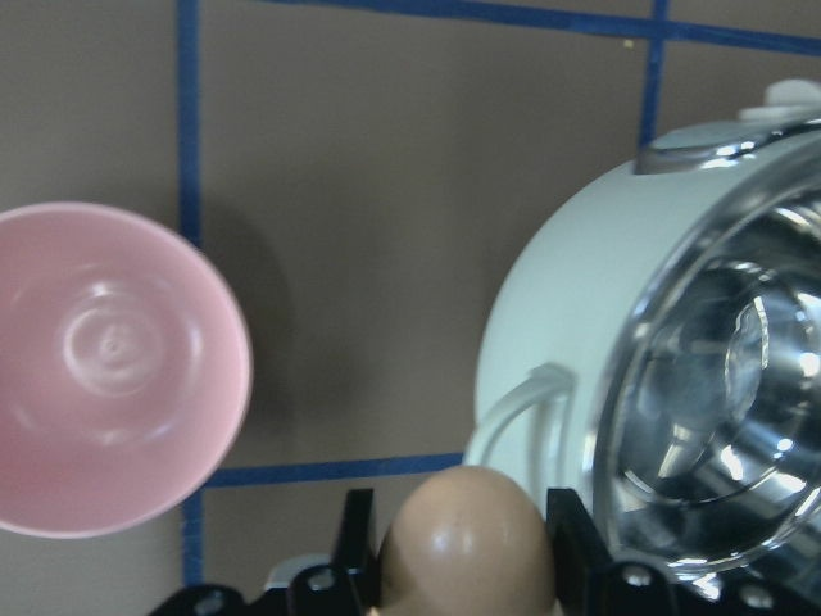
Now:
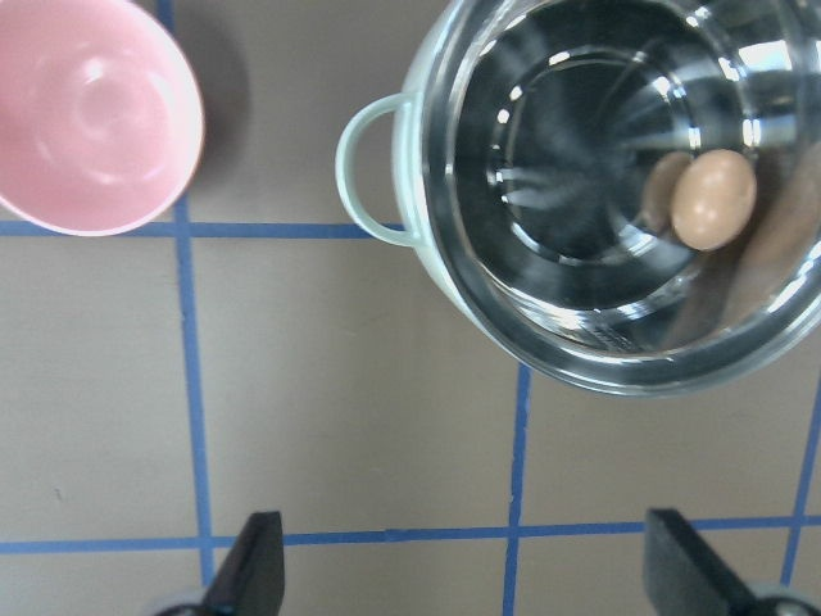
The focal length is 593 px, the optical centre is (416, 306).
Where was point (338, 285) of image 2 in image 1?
hidden
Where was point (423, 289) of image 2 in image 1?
hidden
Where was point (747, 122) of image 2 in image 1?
out of view
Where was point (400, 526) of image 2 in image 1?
out of view
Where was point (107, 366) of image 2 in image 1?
out of view
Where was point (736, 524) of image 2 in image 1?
out of view
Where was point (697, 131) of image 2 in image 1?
out of view
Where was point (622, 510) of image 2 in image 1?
out of view
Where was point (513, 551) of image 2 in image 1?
out of view
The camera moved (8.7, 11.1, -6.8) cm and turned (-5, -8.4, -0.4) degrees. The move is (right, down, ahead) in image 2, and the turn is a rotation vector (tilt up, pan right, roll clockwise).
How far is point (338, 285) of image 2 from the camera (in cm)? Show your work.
Same point in image 1: hidden, so can't triangulate
Depth by eye ≈ 41.2 cm
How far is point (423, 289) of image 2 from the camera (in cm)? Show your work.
Same point in image 1: hidden, so can't triangulate
Depth by eye ≈ 41.8 cm
